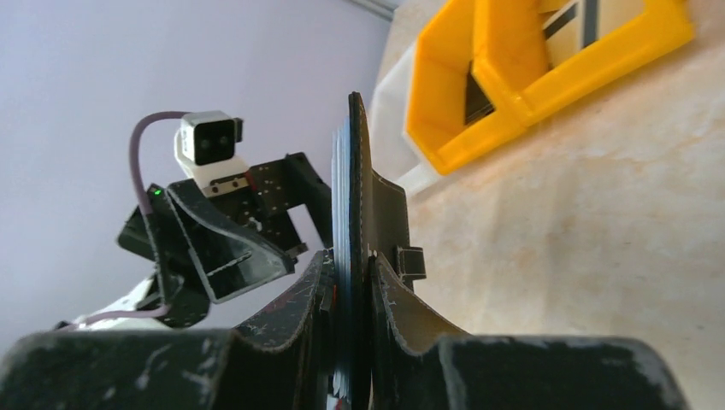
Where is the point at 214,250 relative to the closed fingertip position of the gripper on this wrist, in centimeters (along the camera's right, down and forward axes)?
(-11.3, 1.3, 14.0)

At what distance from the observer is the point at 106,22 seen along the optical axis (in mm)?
717

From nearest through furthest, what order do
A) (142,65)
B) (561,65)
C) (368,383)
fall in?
(368,383) < (561,65) < (142,65)

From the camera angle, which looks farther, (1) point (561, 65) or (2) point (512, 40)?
(2) point (512, 40)

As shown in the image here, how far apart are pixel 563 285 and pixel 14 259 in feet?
2.912

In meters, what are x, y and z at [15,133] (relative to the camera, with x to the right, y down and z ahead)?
(-0.639, -0.136, 0.673)

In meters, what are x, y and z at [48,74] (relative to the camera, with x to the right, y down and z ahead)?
(-0.592, -0.250, 0.688)

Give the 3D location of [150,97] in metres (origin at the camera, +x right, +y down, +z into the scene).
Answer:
(-0.430, -0.223, 0.744)

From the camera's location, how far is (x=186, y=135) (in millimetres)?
321

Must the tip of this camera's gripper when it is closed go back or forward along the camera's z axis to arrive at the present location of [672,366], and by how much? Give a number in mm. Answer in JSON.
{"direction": "forward", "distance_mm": 48}

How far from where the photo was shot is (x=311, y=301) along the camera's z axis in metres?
0.092

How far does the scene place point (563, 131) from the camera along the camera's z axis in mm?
308

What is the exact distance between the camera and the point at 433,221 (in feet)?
1.526

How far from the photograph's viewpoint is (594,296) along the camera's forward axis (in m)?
0.247

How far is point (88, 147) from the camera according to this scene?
71.0 centimetres

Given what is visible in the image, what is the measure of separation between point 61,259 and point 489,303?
779 millimetres

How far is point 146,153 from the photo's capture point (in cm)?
74.2

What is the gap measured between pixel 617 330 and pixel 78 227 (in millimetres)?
855

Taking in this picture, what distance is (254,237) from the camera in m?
0.266

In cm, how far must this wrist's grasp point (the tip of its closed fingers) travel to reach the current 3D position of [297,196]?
22.7

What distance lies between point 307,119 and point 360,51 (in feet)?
0.711

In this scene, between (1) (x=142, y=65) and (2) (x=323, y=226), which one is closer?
(2) (x=323, y=226)

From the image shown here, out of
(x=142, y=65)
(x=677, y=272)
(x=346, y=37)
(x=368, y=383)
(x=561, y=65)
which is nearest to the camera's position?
(x=368, y=383)

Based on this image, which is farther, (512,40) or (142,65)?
(142,65)

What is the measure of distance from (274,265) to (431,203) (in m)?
0.272

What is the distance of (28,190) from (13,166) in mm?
49

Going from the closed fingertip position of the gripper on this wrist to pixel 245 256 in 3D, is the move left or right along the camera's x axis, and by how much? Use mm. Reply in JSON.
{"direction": "left", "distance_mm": 81}
